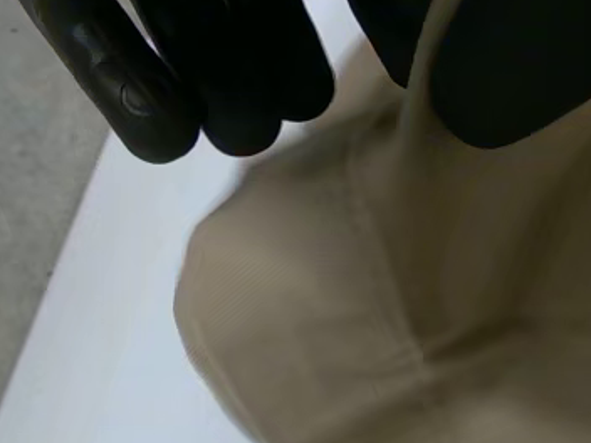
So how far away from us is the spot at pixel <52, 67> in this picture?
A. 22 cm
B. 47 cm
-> B.
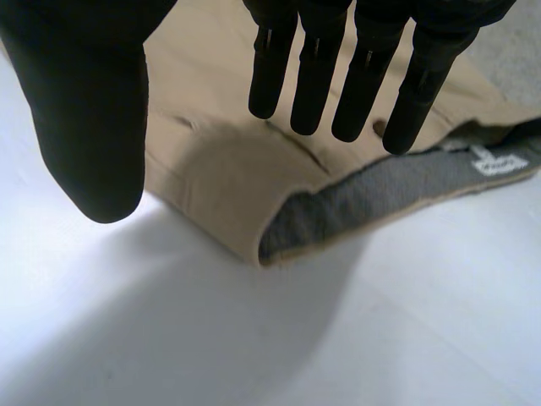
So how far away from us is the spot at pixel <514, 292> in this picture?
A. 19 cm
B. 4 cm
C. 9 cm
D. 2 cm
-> A.
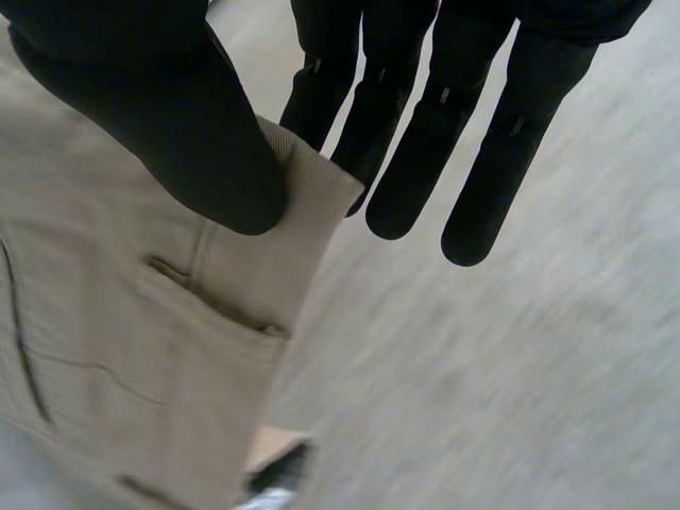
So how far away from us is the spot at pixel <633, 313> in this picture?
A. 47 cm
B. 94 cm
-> A.
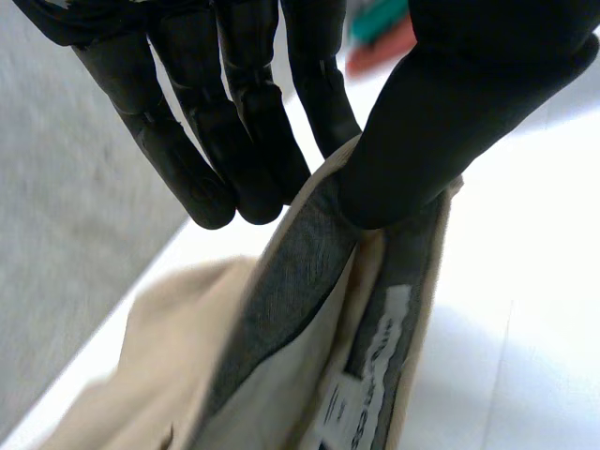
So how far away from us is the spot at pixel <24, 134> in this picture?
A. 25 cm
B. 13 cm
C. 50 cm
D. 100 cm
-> C.
